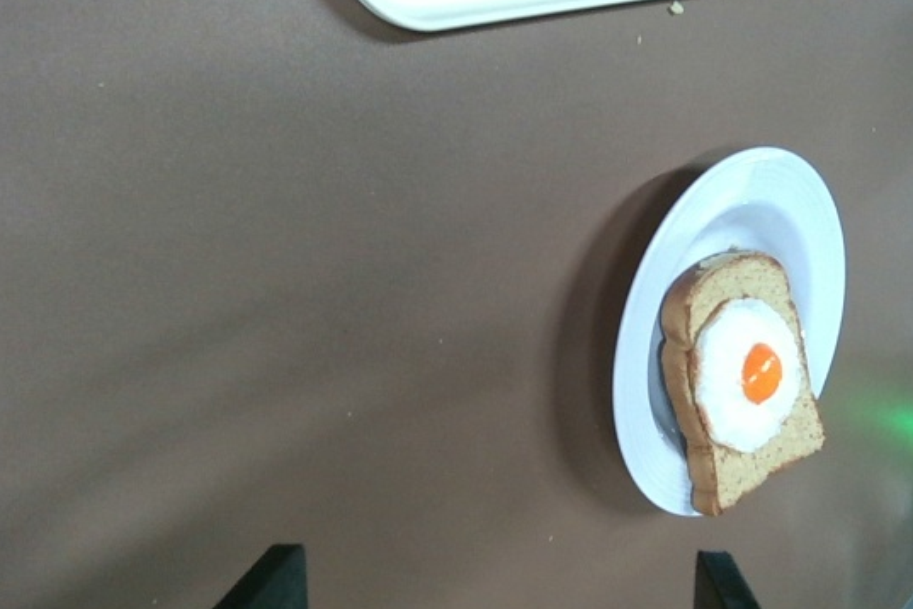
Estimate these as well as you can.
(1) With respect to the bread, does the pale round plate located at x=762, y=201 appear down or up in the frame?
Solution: up
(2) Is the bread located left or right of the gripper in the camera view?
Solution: right
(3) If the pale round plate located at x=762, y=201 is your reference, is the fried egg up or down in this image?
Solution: down
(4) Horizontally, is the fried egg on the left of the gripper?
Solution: no
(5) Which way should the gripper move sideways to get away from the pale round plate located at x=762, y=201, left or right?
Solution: left
